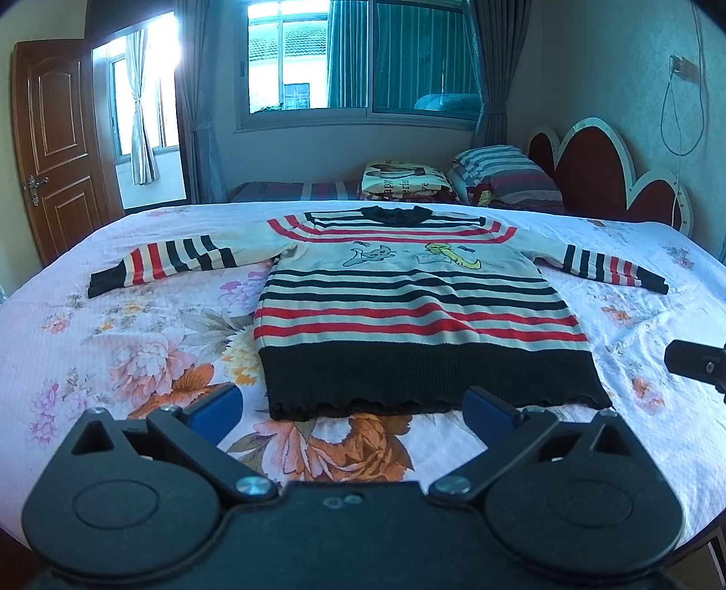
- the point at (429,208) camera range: 80.5 cm
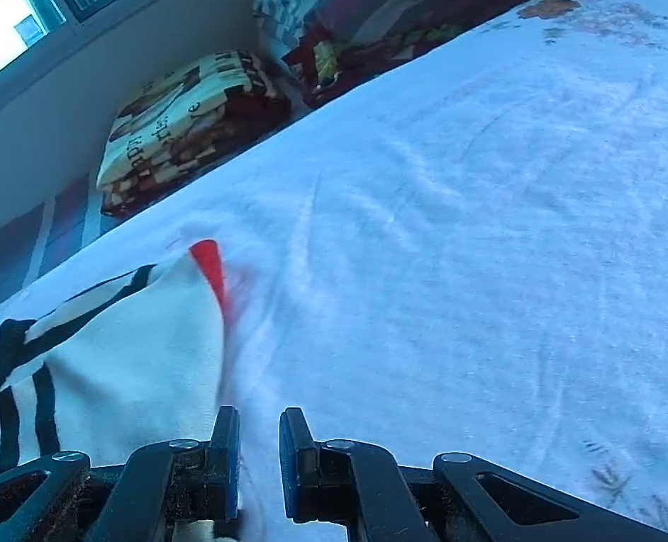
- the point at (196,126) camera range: 115.0 cm
